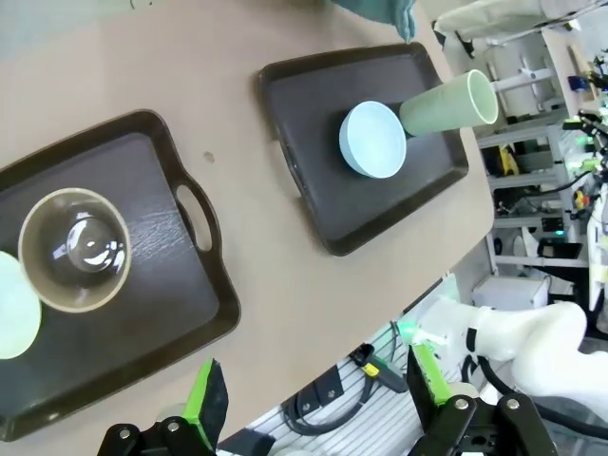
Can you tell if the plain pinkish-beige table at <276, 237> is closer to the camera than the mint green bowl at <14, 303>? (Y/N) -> N
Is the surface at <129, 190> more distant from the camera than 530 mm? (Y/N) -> N
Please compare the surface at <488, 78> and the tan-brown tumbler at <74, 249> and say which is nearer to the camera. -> the tan-brown tumbler at <74, 249>
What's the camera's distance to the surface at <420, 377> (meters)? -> 0.124 m
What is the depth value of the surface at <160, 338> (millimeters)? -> 383 mm
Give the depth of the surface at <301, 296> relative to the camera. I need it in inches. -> 19.1 in
